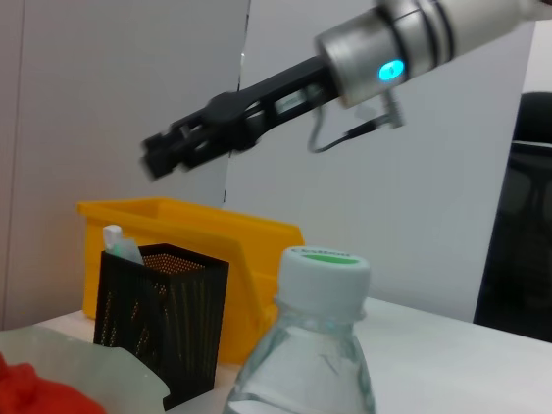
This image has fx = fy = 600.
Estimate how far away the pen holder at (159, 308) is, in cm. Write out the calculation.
Physical size ≈ 9.6 cm
Opposite edges: (96, 319), (220, 333)
Size in the image = √((220 − 96)² + (333 − 319)²) = 125 px
Depth = focal length × physical size / size in the image = 600 × 9.6 / 125 = 46.1 cm
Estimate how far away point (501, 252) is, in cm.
222.1
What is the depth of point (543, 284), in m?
2.132
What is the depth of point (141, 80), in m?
0.709
